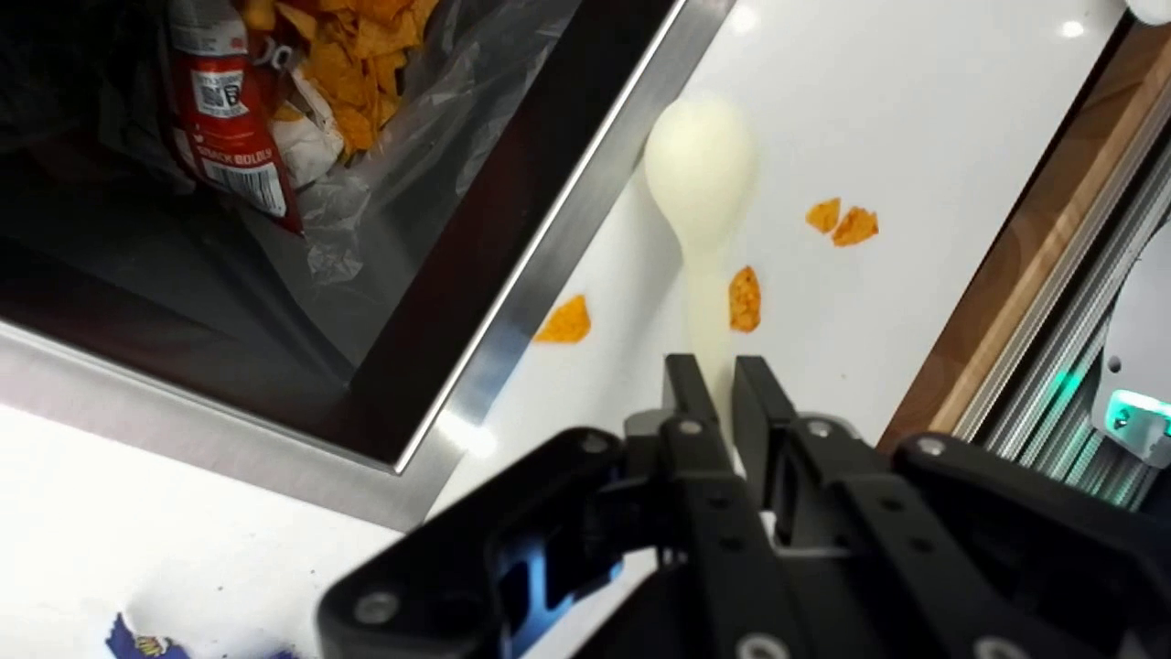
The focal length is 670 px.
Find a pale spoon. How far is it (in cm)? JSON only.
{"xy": [703, 210], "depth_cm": 19.3}
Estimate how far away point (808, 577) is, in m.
0.091
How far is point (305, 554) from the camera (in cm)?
20.2
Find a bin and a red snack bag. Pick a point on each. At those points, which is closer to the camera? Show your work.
Bin: pixel (603, 174), depth ≈ 21.9 cm
Red snack bag: pixel (228, 119), depth ≈ 37.0 cm
Depths: 21.9 < 37.0
Closer to the camera: bin
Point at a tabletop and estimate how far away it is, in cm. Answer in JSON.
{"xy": [942, 110], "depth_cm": 29.6}
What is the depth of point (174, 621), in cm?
18.7
